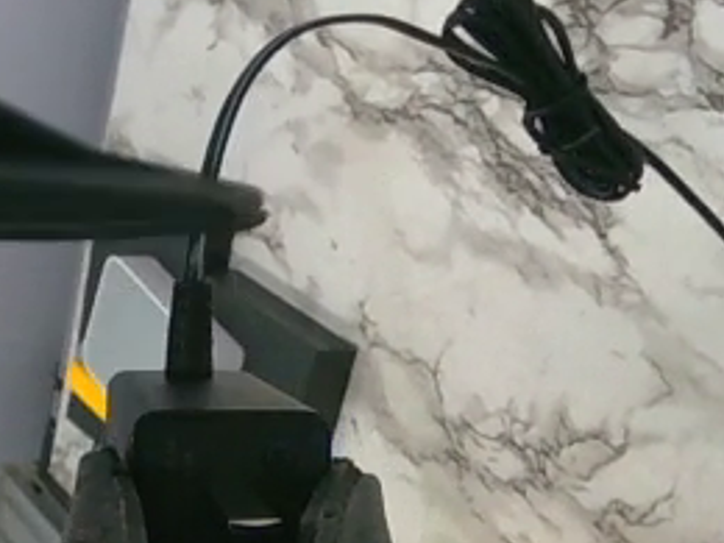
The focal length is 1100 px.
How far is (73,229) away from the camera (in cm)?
14.2

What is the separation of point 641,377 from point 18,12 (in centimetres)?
45.5

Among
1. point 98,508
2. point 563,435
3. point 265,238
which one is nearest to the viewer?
point 98,508

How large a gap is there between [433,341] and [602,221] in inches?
3.78

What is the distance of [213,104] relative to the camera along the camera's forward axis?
0.581m

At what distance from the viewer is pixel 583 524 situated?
0.405 metres

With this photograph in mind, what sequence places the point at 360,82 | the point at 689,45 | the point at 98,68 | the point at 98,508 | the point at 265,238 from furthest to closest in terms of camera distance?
the point at 98,68, the point at 265,238, the point at 360,82, the point at 689,45, the point at 98,508

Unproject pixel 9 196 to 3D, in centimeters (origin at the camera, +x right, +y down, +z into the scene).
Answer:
(-4.5, -0.9, 13.8)

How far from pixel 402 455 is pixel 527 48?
0.269m

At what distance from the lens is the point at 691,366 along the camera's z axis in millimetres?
375

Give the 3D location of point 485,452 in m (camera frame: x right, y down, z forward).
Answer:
(0.050, 0.074, 0.442)

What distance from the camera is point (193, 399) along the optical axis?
135mm

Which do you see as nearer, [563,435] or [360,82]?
[563,435]

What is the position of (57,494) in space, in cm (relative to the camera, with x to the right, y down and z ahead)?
(-21.1, 15.4, 73.8)

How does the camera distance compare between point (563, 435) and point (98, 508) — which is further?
point (563, 435)

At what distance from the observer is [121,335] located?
55.8 cm

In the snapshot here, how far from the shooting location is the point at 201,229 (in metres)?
0.151

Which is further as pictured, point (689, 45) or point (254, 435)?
point (689, 45)

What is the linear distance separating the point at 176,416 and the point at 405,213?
13.89 inches

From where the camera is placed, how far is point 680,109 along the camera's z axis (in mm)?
381

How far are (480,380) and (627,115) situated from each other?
119mm

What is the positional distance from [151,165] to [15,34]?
0.555 metres

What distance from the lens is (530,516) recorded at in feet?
1.392
